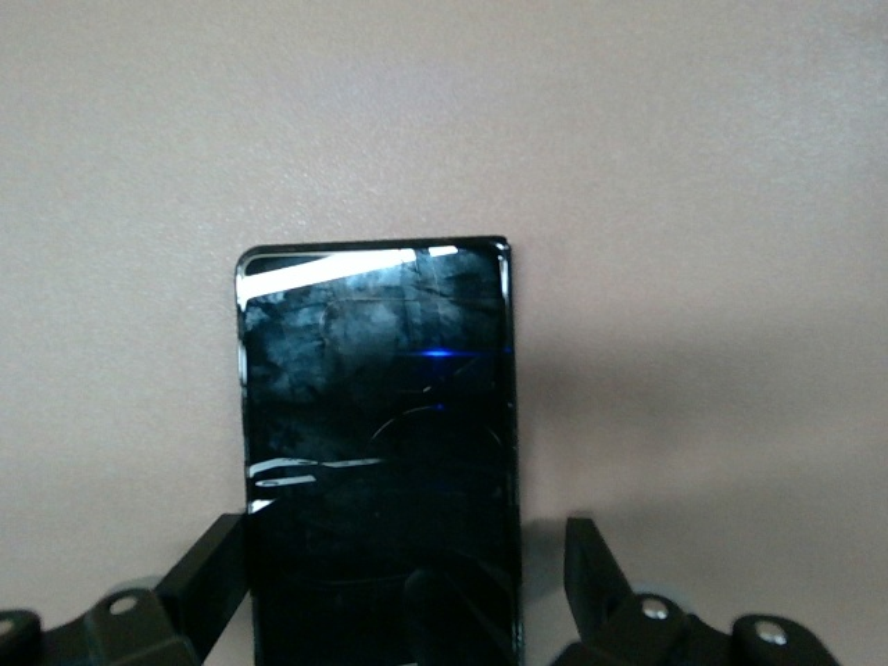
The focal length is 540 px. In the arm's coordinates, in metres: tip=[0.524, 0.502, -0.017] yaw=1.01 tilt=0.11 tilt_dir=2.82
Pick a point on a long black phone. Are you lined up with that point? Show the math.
Long black phone: pixel (376, 418)
Going straight down, the gripper lands at: (412, 530)
Gap right in the image ~ -0.006 m
Gap up in the image ~ 0.038 m
Image right, in the arm's axes = (cos(yaw), sin(yaw)) = (cos(1.01), sin(1.01)) = (0.532, 0.847)
Image up, in the arm's axes = (-sin(yaw), cos(yaw)) = (-0.847, 0.532)
Move = gap right * image right + gap up * image up = -0.006 * (0.532, 0.847) + 0.038 * (-0.847, 0.532) = (-0.035, 0.015) m
New position = tip + move = (0.524, 0.502) + (-0.035, 0.015) = (0.489, 0.517) m
Length of the move = sqrt((-0.035)**2 + 0.015**2) = 0.038 m
Lined up (within 0.02 m)? 0.038 >= 0.02, so no
